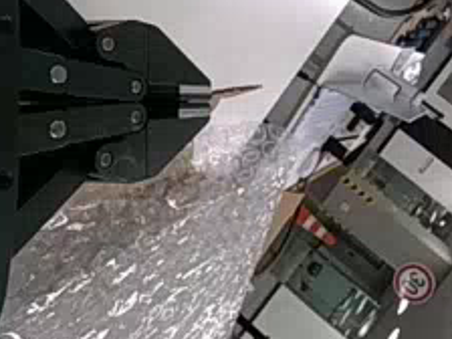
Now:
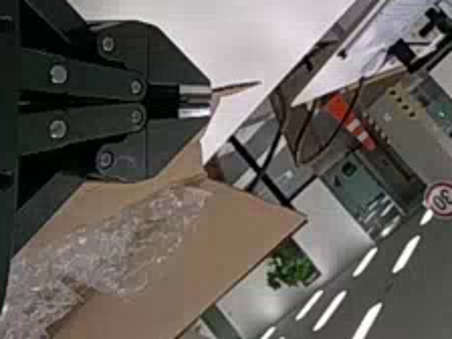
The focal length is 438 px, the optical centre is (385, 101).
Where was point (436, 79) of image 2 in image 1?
[388, 159]
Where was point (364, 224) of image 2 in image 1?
[339, 328]
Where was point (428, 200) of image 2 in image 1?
[399, 287]
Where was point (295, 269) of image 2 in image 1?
out of view
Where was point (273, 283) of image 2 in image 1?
out of view
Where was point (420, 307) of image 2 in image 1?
out of view
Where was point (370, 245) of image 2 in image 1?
out of view
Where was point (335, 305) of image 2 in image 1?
out of view
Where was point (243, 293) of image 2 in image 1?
out of view
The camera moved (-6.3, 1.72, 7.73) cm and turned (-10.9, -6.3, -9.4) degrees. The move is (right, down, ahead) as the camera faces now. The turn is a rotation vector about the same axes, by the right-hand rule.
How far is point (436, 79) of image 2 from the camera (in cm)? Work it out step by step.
Same point in image 1: (388, 159)
Lens distortion: small
Corrected for the turn = (388, 159) rotated by (10.9, 6.3, 9.4) degrees = (433, 79)
Parallax in x = 433 - 436 = -3 px, too small to triangulate
Depth ≈ 1088.2 cm
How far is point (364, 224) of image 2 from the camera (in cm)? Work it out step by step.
Same point in image 1: (339, 328)
Lens distortion: small
Corrected for the turn = (339, 328) rotated by (10.9, 6.3, 9.4) degrees = (362, 224)
Parallax in x = 362 - 364 = -2 px, too small to triangulate
Depth ≈ 1282.8 cm
